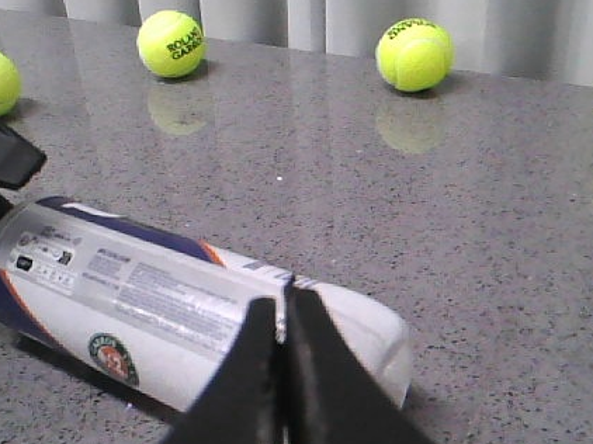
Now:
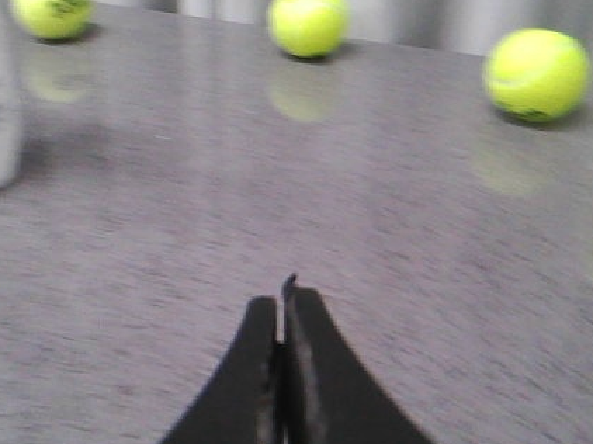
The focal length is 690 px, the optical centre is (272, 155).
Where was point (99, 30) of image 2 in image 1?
[213, 67]
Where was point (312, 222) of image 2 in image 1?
[426, 269]
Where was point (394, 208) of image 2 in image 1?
[508, 256]
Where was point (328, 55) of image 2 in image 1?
[435, 89]
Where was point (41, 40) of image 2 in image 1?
[161, 79]
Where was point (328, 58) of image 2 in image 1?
[435, 92]
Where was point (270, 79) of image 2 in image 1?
[377, 115]
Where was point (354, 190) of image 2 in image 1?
[467, 235]
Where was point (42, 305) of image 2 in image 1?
hidden
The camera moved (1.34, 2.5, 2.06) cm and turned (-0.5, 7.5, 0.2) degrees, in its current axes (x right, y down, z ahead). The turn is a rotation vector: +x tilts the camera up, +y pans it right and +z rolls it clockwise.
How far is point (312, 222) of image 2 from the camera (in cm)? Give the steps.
Same point in image 1: (426, 269)
Lens distortion: small
Without the rotation = (426, 269) rotated by (0.5, -7.5, -0.2) degrees = (334, 260)
Parallax in y = 260 - 222 = 38 px
Pixels from centre = 260 - 155 = 105 px
Depth = (focal length × move down - pixels from centre × move ahead) / parallax = (690 × 2.5 - 105 × 2.06) / 38 = (1725 - 216.3) / 38 = 1508.7 / 38 = 39.7 cm
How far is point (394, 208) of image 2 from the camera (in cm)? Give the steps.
Same point in image 1: (508, 256)
Lens distortion: small
Without the rotation = (508, 256) rotated by (0.5, -7.5, -0.2) degrees = (411, 246)
Parallax in y = 246 - 208 = 38 px
Pixels from centre = 246 - 155 = 91 px
Depth = (focal length × move down - pixels from centre × move ahead) / parallax = (690 × 2.5 - 91 × 2.06) / 38 = (1725 - 187.46) / 38 = 1537.54 / 38 = 40.5 cm
